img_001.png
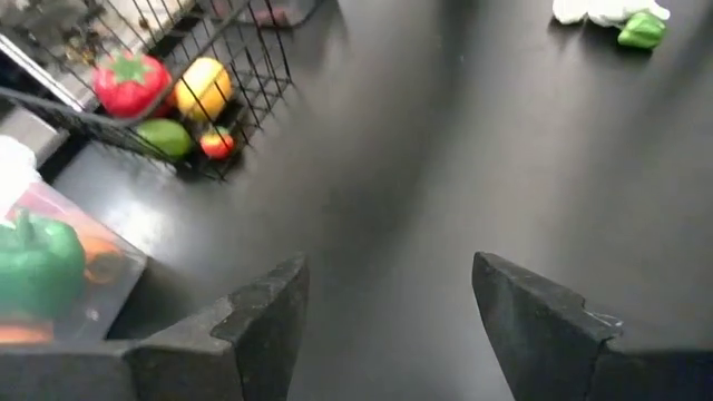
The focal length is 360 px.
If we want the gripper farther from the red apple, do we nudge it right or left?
Right.

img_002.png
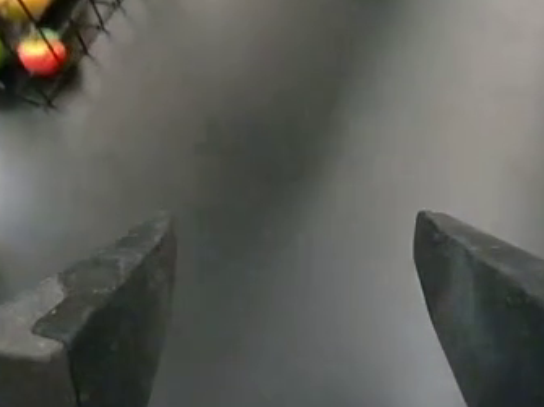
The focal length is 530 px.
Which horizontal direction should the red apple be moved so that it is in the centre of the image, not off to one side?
Right.

